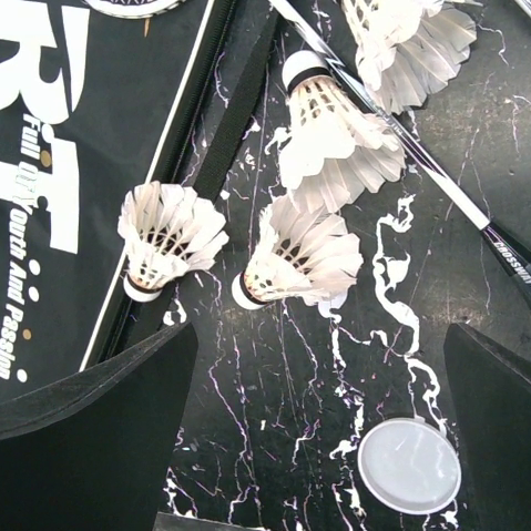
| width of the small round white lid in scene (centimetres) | 7 |
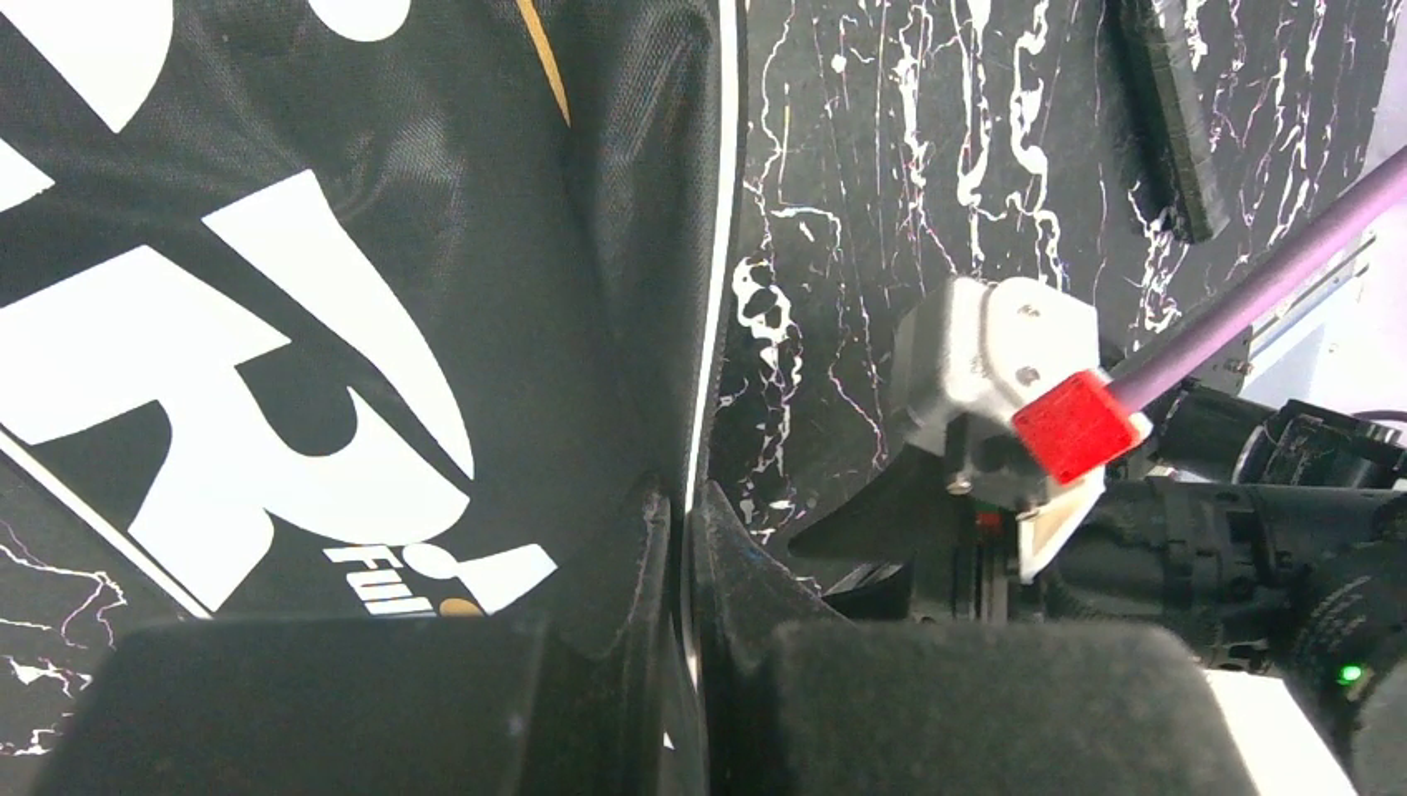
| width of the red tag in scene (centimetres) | 2 |
